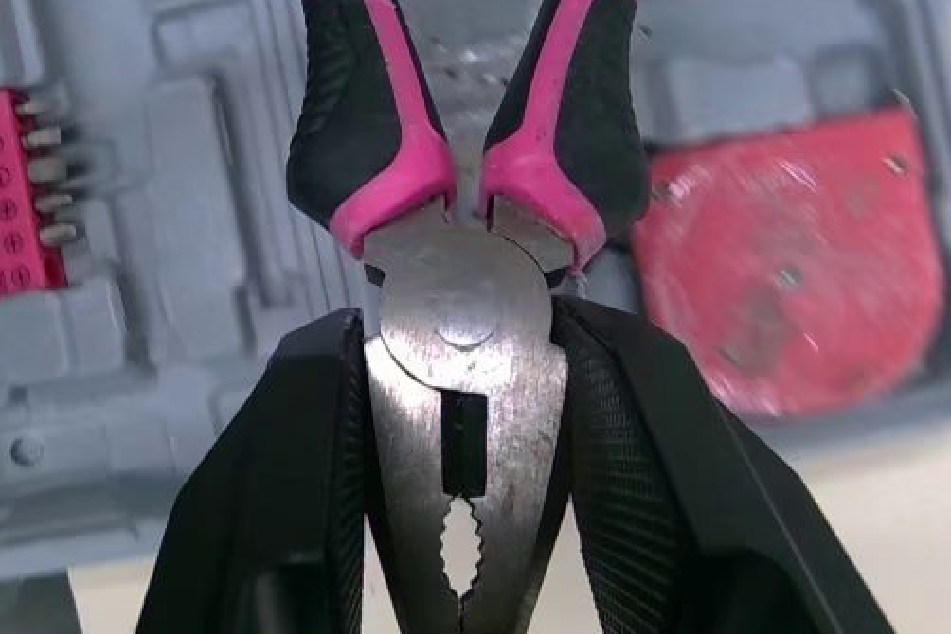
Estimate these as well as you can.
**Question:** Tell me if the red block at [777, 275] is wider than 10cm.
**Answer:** No.

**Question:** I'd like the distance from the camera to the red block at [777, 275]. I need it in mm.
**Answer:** 148mm.

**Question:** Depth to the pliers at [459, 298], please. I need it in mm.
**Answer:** 86mm.

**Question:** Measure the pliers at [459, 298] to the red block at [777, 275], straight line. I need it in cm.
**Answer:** 9.3cm.

